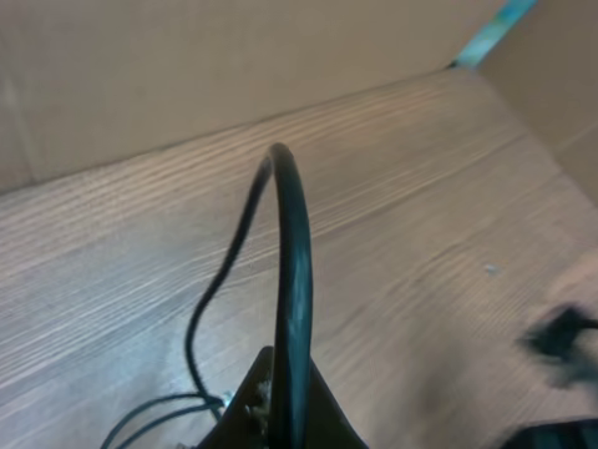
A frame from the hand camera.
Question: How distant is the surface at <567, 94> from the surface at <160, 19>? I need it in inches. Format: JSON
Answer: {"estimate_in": 25.8}

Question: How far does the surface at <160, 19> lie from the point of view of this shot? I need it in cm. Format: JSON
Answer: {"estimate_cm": 30.5}

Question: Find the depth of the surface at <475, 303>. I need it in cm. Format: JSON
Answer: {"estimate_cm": 49.6}

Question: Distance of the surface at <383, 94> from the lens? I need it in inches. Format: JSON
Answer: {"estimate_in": 24.6}

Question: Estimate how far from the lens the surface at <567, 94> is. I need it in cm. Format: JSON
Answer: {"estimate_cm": 66.5}

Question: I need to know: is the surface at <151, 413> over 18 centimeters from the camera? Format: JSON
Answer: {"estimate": true}

